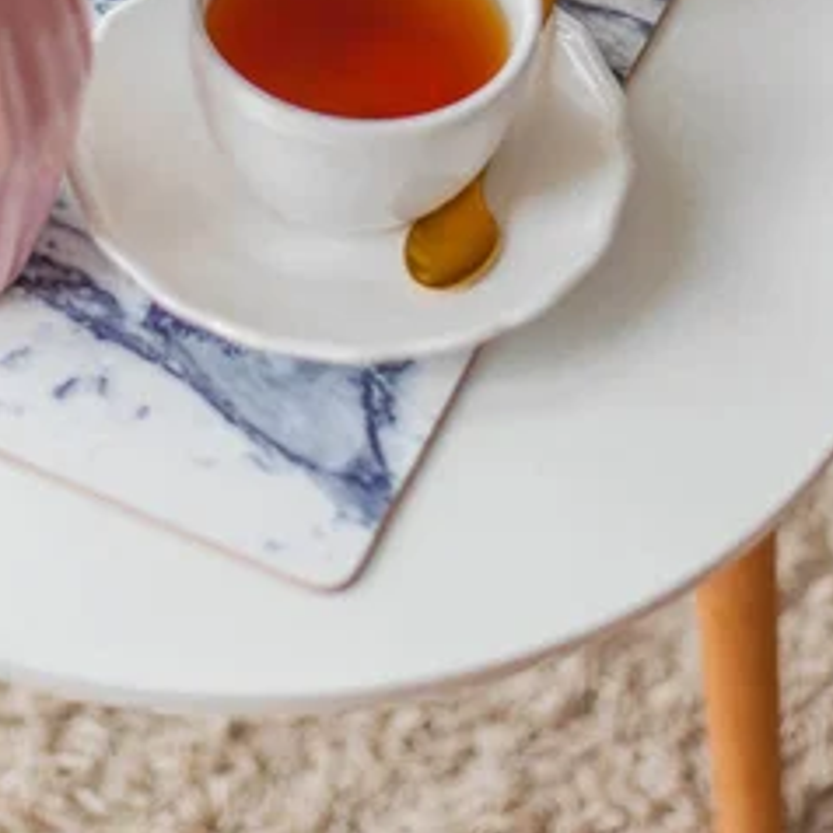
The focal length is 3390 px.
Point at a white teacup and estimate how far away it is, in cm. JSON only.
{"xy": [341, 145], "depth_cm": 86.1}
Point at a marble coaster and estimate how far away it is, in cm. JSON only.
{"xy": [131, 351], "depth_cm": 89.6}
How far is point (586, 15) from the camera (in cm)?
99.1
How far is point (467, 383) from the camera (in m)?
0.90
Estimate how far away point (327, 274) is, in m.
0.91
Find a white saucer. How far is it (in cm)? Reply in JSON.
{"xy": [323, 274], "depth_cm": 90.9}
